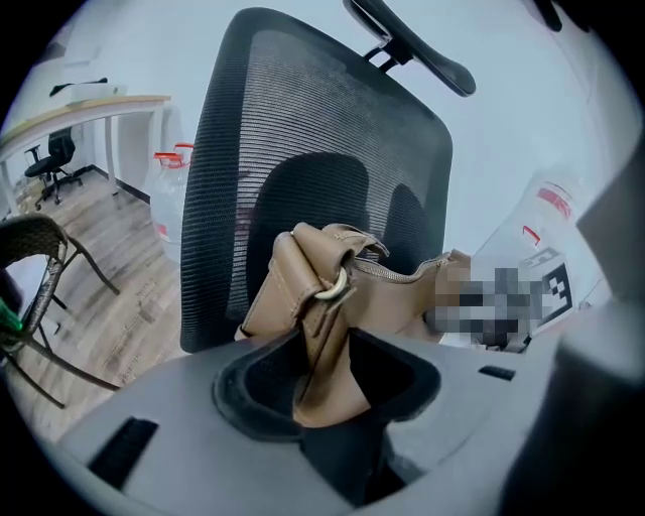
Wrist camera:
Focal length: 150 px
Compare the chair @ (302, 131) with the surface at (444, 202): which one is closer to the camera? The chair @ (302, 131)
Which would the camera see as farther away: the surface at (205, 138) or the surface at (190, 338)? The surface at (190, 338)
Tell me the distance from the viewpoint to the surface at (358, 167). Answer in centimeters. 17.0 centimetres
Tell me how far it is between the chair @ (302, 131) and the surface at (275, 187). Answer in centimeters. 7.0 centimetres
What is the depth value of the surface at (419, 185)? Answer in centimeters. 23.7 centimetres
Range to the surface at (435, 212)? Answer in centimeters. 27.5 centimetres
In three-dimensional space, how far apart are the surface at (358, 167) and the surface at (435, 212)? Answer in centimeters. 22.4 centimetres
